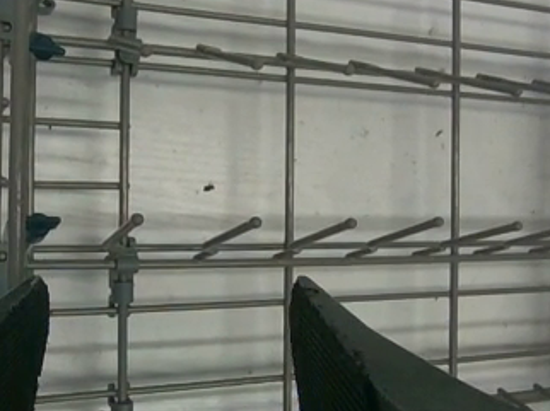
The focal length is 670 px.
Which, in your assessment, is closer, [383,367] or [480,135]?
[383,367]

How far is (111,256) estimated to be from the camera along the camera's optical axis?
328mm

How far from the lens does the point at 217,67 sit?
0.37 m

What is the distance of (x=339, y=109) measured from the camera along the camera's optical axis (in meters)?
0.41

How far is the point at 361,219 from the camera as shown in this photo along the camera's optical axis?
0.41 metres

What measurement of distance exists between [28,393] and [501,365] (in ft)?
1.28

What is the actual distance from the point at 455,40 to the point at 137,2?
204 mm

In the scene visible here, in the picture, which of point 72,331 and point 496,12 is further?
point 496,12

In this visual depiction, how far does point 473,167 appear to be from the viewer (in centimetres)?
45.3

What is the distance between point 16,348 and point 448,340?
1.192 ft

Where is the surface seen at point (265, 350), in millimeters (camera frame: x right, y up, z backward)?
(-6, -83, -384)

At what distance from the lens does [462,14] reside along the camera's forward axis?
0.45 metres

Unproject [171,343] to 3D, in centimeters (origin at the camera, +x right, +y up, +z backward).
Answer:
(-5.7, -7.5, -35.8)

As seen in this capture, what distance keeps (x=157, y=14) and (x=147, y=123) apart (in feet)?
0.20

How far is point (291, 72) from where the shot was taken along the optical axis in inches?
15.23

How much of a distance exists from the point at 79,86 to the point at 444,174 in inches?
9.37

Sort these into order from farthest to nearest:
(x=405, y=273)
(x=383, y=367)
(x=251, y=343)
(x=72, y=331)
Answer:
(x=405, y=273) → (x=251, y=343) → (x=72, y=331) → (x=383, y=367)

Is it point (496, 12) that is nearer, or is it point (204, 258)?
point (204, 258)

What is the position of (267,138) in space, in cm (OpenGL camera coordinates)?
(-0.5, 3.8, -38.5)

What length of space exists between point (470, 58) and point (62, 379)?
0.32 metres

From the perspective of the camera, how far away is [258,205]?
382 millimetres

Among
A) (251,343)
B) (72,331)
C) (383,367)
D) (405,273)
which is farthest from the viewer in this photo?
(405,273)

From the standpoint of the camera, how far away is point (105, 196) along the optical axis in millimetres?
342
